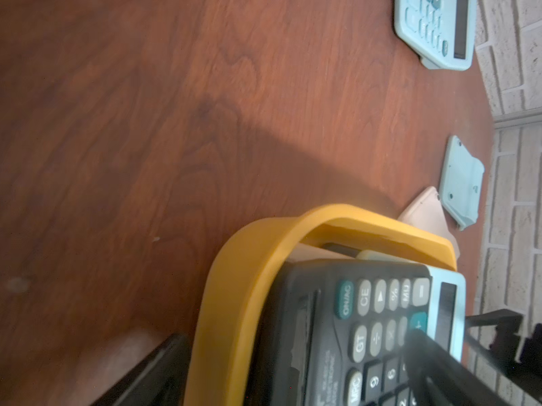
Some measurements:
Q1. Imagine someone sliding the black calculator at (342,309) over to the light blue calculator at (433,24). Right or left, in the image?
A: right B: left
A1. A: right

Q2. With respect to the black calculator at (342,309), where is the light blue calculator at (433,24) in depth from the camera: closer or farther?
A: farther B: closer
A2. A: farther

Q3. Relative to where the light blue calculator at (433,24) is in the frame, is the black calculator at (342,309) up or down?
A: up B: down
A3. B: down

